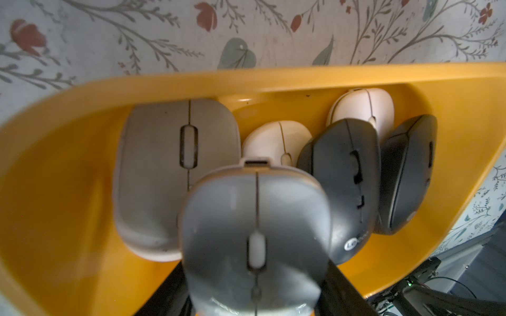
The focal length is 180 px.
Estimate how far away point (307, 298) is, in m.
0.066
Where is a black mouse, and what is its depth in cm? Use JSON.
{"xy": [408, 148], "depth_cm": 10.8}
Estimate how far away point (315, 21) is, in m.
0.107
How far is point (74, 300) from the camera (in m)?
0.073
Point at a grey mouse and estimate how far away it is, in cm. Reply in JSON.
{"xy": [192, 141], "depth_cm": 8.1}
